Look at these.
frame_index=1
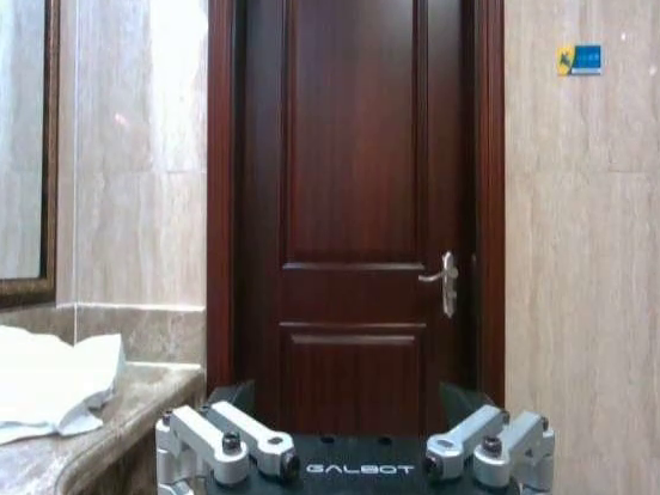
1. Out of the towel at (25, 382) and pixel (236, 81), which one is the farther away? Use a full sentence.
Given the towel at (25, 382) and pixel (236, 81), the farther one from the lens is pixel (236, 81).
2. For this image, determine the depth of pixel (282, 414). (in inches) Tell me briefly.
The distance between the lens and pixel (282, 414) is 46.5 inches.
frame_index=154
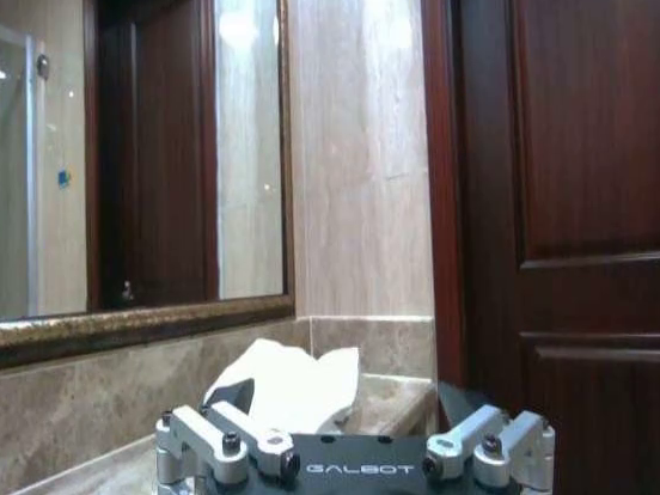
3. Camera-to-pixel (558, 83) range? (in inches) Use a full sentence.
Seen from the camera, pixel (558, 83) lies at a depth of 38.6 inches.
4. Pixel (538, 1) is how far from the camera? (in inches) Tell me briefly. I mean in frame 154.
From the lens, pixel (538, 1) is about 39.7 inches away.
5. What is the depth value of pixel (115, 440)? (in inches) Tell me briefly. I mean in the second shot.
The camera sees pixel (115, 440) at a depth of 24.9 inches.
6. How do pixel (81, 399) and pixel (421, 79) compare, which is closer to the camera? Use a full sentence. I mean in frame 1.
Comparing pixel (81, 399) and pixel (421, 79), the smaller distance from the camera belongs to pixel (81, 399).
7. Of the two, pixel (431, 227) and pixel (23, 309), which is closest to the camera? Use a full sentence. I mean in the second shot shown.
Of pixel (431, 227) and pixel (23, 309), the one in front from the camera's view is pixel (431, 227).
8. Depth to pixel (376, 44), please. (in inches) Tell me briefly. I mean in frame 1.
Looking through the camera, pixel (376, 44) is about 47.8 inches away.
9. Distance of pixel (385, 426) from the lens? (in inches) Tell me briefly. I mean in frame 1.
Pixel (385, 426) sits 46.5 inches from the camera.
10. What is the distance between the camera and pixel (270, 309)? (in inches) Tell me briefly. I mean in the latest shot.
In camera coordinates, pixel (270, 309) has a depth of 39.1 inches.
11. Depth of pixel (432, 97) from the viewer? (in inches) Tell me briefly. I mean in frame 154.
Judging by eye, pixel (432, 97) is 40.1 inches from the camera.
